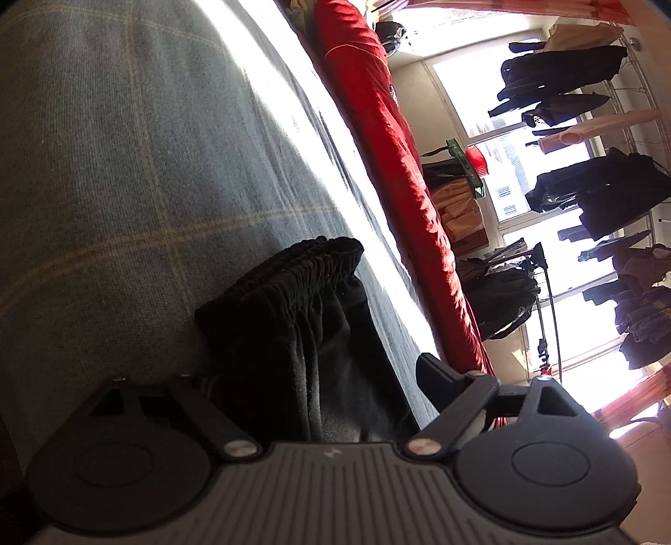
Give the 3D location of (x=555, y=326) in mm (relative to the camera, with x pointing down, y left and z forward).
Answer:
(303, -1571, 1783)

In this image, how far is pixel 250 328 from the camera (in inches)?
4.48

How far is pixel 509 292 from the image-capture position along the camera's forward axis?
1.668m

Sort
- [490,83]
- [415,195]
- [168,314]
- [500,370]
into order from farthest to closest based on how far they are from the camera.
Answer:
[500,370], [490,83], [415,195], [168,314]

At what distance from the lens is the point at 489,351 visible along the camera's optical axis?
101.64 inches

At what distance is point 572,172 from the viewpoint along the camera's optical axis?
148.7 cm

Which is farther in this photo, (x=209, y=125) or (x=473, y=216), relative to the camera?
(x=473, y=216)

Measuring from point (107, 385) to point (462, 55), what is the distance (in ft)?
9.522

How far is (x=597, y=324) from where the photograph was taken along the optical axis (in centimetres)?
217.8

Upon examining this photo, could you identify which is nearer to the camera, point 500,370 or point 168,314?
point 168,314

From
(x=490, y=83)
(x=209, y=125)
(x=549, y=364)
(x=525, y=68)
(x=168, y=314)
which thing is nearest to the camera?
(x=168, y=314)

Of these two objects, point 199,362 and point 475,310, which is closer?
point 199,362

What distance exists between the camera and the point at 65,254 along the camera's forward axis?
0.075 metres

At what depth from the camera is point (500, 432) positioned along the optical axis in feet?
0.203

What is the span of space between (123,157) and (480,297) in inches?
76.51

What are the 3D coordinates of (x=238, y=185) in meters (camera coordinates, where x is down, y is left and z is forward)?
(-0.057, 0.055, 0.171)

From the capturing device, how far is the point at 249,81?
0.749ft

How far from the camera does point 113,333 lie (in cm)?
8.5

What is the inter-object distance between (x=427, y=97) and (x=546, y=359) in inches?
96.34

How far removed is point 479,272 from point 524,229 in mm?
700

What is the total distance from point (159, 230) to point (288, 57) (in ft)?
1.389

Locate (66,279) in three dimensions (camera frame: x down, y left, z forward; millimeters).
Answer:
(-1, 87, 74)

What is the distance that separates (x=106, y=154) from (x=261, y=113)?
168mm
